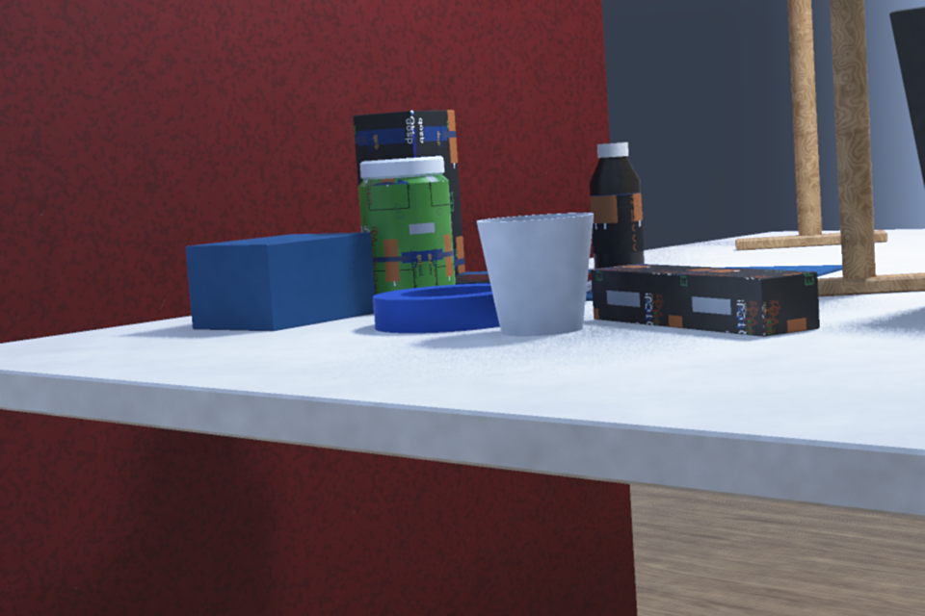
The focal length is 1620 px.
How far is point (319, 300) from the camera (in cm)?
126.9
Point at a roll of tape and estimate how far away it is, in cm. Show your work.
Location: (436, 310)
Opposite edges: (373, 314), (495, 305)
Size in pixels = √((495 − 373)² + (314 − 305)²) = 122 px
Real size ≈ 9.1 cm
Distance from the camera = focal length × real size ÷ size in pixels = 1620 × 9.1 ÷ 122 = 120.8 cm
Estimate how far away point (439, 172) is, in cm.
132.2
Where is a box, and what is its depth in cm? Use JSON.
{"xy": [708, 298], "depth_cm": 104.3}
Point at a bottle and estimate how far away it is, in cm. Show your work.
Location: (616, 209)
Opposite edges: (591, 206), (641, 203)
Size in pixels = √((641 − 591)² + (206 − 203)²) = 50 px
Real size ≈ 4.9 cm
Distance from the camera = focal length × real size ÷ size in pixels = 1620 × 4.9 ÷ 50 = 158.8 cm
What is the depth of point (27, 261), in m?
1.59
